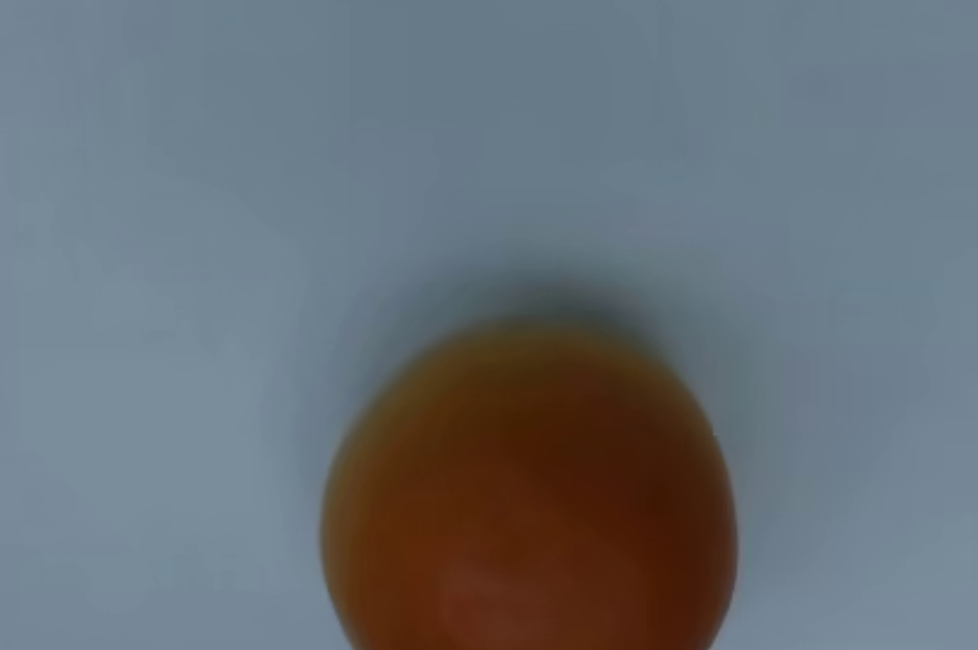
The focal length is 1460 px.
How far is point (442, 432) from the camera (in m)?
0.219
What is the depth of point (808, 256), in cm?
25.8
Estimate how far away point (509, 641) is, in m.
0.211
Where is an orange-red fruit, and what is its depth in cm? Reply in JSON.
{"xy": [533, 538], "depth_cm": 21.2}
